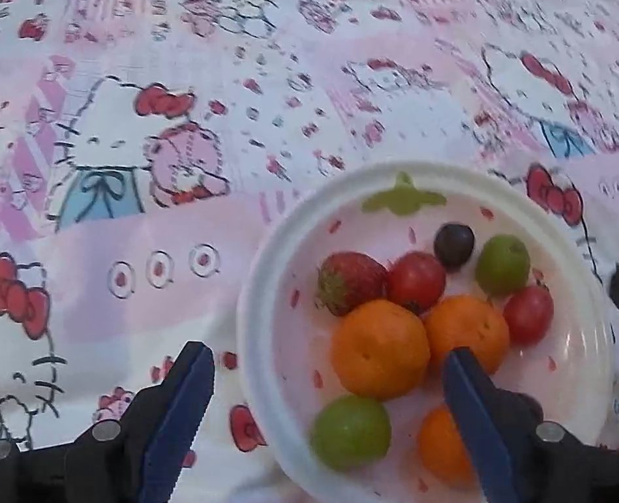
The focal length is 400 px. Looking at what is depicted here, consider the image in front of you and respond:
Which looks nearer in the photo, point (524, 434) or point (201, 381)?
point (524, 434)

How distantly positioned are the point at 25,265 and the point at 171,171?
0.095 metres

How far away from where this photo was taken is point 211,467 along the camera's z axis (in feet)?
0.489

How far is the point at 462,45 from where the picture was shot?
0.309m

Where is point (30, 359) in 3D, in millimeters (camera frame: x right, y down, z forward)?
(-136, 52, 156)

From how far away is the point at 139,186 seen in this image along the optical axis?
19.9 cm

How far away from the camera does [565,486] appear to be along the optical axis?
0.174 feet

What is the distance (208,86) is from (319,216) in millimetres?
131

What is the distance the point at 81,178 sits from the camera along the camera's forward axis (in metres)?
0.199

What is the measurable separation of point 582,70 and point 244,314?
399 mm

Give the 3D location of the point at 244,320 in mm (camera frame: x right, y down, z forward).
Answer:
(-28, 29, 169)

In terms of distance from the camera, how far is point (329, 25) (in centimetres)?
31.3

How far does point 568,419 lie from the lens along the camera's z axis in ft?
0.536

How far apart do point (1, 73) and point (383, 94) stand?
29.3 centimetres

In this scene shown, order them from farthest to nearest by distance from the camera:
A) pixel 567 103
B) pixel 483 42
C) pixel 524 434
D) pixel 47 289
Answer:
1. pixel 483 42
2. pixel 567 103
3. pixel 47 289
4. pixel 524 434

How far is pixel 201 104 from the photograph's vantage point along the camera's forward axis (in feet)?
0.795

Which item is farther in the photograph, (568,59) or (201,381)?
(568,59)

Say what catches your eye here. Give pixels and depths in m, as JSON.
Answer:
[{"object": "cloth-covered table", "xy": [129, 90], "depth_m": 0.247}, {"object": "strawberry", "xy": [351, 280], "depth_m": 0.179}, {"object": "white plate", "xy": [259, 344], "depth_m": 0.167}, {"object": "green lime", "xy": [351, 432], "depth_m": 0.146}]
